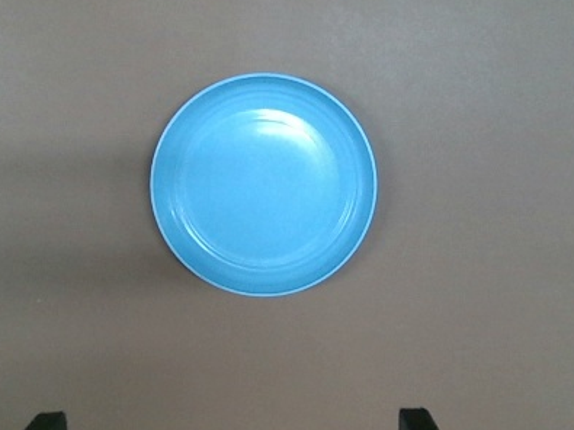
The distance between the lens and point (x=256, y=416) is fifty-six centimetres.
In this image, the depth of point (x=340, y=141) is roughly fifty centimetres.
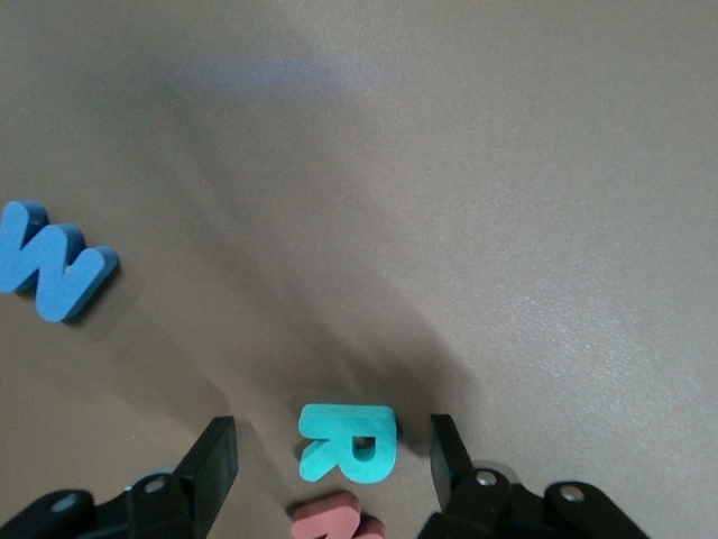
The distance between the lens and point (x=513, y=145) is fourteen centimetres.
In this image, the depth of point (x=95, y=139) is roughly fifteen centimetres.
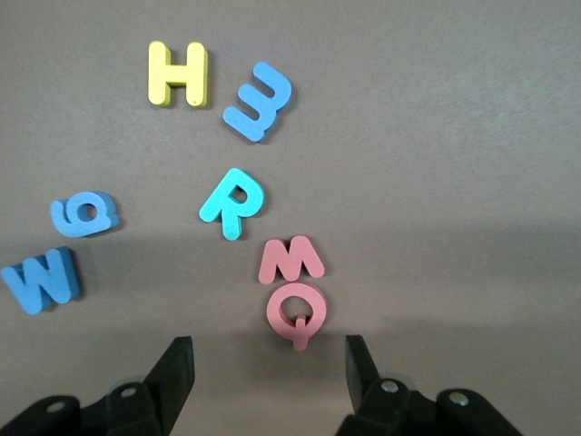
The distance between the lens and point (x=393, y=180) is nineteen centimetres.
In this image, the depth of point (x=251, y=178) is roughly nineteen centimetres.
